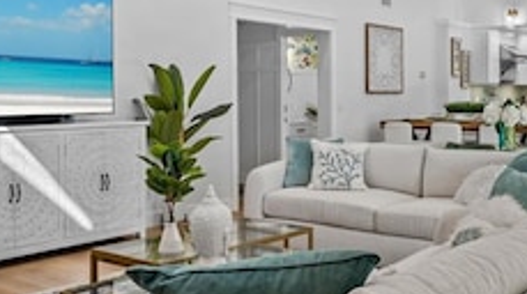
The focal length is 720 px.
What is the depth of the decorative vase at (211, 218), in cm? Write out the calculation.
Edges: (207, 186), (214, 260)
True size ~ 34.5 cm
Size in pixels = sqrt((214 - 207)**2 + (260 - 186)**2) = 74 px
Distance from the camera = focal length * true size / size in pixels = 720 * 34.5 / 74 = 335.7 cm
